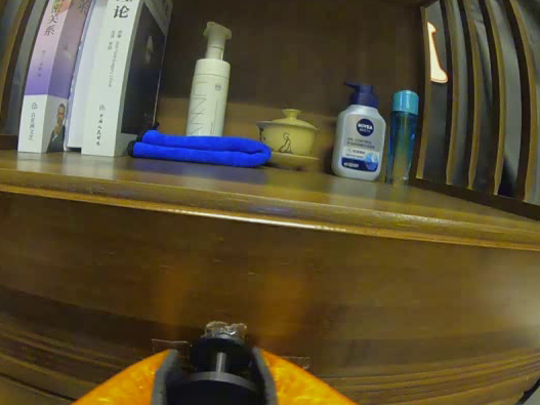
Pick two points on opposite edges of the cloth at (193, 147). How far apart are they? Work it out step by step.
Physical size ≈ 13.5 cm
Edges: (134, 142), (270, 154)
Size in pixels = √((270 − 134)² + (154 − 142)²) = 137 px
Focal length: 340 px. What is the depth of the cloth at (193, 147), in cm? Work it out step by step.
Distance = focal length × physical size ÷ size in pixels = 340 × 13.5 ÷ 137 = 33.5 cm
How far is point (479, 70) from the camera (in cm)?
27.1
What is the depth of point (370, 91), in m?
0.366
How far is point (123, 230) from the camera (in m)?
0.136
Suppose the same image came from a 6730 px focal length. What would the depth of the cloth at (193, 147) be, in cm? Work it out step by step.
Distance = focal length × physical size ÷ size in pixels = 6730 × 13.5 ÷ 137 = 663.2 cm
